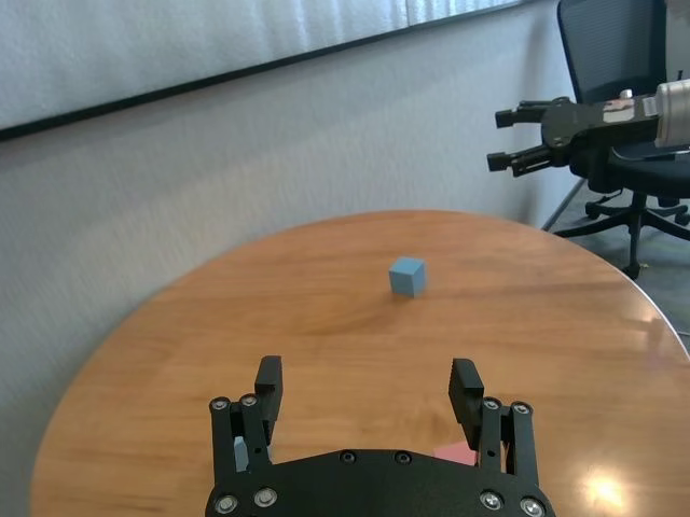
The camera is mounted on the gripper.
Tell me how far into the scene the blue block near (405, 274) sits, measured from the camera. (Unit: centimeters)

46.0cm

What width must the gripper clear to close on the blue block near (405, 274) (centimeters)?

4.0cm

